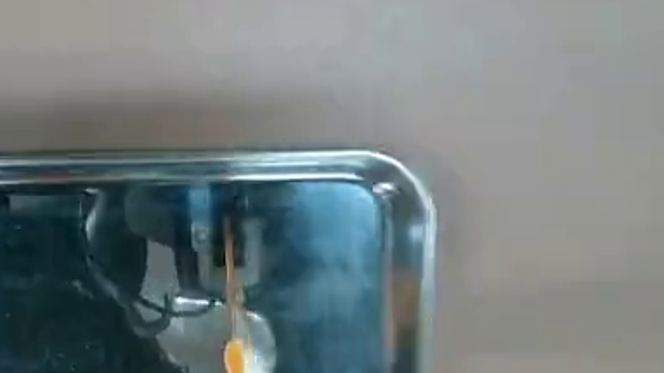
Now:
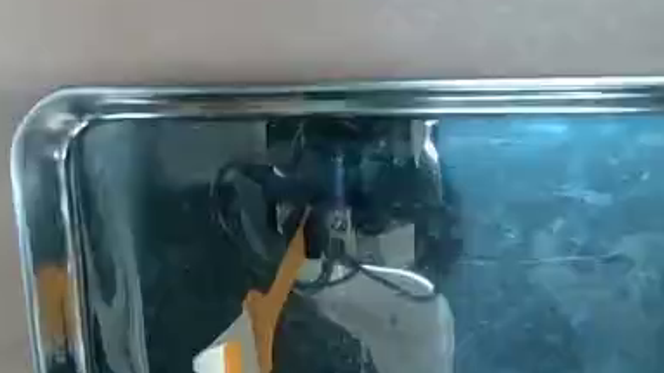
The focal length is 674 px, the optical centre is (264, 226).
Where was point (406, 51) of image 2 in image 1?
[72, 125]
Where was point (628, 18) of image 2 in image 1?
[262, 97]
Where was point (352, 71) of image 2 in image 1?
[24, 144]
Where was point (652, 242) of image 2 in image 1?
[301, 289]
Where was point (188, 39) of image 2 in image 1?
out of view
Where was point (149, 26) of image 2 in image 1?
out of view
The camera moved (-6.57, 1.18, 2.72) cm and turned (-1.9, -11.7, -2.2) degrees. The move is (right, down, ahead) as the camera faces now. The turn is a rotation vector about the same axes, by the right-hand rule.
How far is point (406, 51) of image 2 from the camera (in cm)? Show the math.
In image 1: (72, 125)
Lens distortion: small
With the camera's turn undone = (72, 125) rotated by (1.9, 11.7, 2.2) degrees = (218, 101)
Parallax in x = 218 - 406 = -188 px
Pixels from centre = 218 - 264 = -46 px
Depth = (focal length * move right - pixels from centre * move ahead) / parallax = (674 * (-6.57) - (-46) * 2.72) / (-188) = (-4428.18 - (-125.12)) / (-188) = -4303.06 / (-188) = 22.9 cm
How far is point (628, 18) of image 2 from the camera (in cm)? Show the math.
In image 1: (262, 97)
Lens distortion: small
With the camera's turn undone = (262, 97) rotated by (1.9, 11.7, 2.2) degrees = (408, 73)
Parallax in x = 408 - 628 = -220 px
Pixels from centre = 408 - 264 = 144 px
Depth = (focal length * move right - pixels from centre * move ahead) / parallax = (674 * (-6.57) - 144 * 2.72) / (-220) = (-4428.18 - 391.68) / (-220) = -4819.86 / (-220) = 21.9 cm
